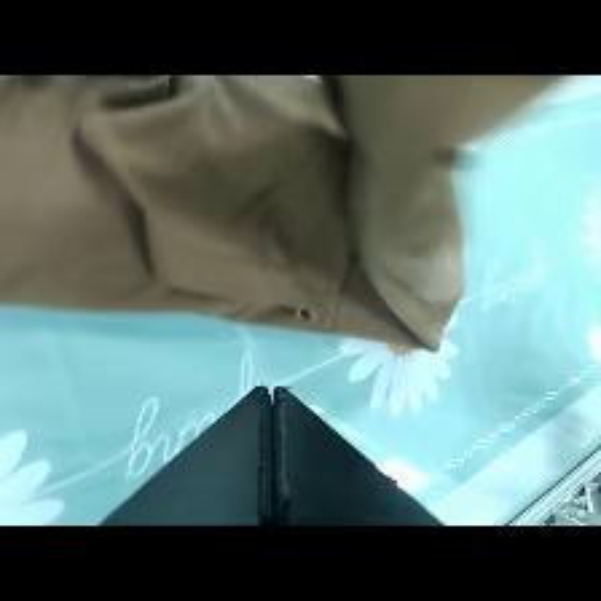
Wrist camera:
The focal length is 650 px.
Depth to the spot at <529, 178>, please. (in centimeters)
Roughly 54.5 centimeters from the viewpoint.
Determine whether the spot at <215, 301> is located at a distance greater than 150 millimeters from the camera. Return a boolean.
true
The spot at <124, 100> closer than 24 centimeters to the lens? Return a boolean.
false
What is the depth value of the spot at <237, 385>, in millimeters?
About 373 millimeters.
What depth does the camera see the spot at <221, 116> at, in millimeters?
The camera is 371 millimeters from the spot at <221, 116>.
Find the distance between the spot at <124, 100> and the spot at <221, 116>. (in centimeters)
They're about 5.8 centimeters apart.
